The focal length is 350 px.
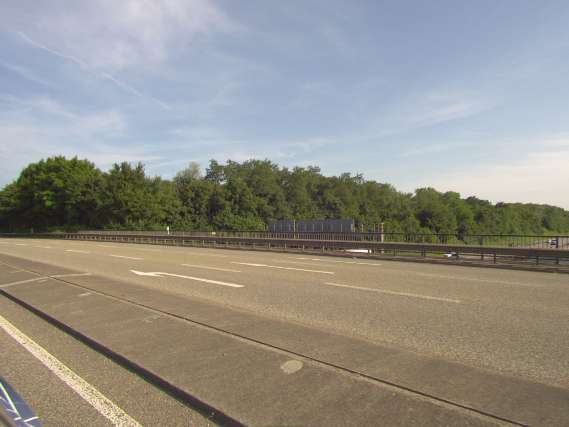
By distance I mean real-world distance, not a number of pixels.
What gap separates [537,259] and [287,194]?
53273 mm

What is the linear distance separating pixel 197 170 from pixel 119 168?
1872 centimetres

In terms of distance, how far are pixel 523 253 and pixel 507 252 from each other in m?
0.48

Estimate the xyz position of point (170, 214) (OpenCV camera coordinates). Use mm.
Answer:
(-15668, 51, 48669)

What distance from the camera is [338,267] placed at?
12.9m

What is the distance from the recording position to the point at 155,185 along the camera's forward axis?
155 ft

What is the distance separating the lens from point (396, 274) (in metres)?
10.5

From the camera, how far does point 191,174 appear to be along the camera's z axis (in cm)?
6449

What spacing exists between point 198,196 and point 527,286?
49023 millimetres

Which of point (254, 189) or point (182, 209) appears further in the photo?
point (254, 189)

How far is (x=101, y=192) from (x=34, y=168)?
66.9 ft

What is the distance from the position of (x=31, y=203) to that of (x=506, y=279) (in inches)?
2709

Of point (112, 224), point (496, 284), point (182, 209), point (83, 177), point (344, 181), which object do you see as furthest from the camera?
point (344, 181)

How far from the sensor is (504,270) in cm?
1241

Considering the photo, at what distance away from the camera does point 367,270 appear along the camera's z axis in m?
11.7

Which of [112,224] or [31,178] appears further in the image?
[31,178]

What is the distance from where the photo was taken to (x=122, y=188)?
151 ft

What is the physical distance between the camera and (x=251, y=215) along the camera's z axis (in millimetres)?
57641

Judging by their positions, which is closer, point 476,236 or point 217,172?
point 476,236

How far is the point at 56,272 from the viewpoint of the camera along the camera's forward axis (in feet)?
31.4

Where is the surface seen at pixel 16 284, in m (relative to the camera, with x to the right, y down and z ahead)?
(-5.93, 1.53, 7.83)

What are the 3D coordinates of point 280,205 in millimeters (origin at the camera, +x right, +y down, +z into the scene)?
(-768, -1456, 62656)

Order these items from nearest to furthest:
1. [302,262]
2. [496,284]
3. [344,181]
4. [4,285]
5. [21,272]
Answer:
[4,285], [496,284], [21,272], [302,262], [344,181]
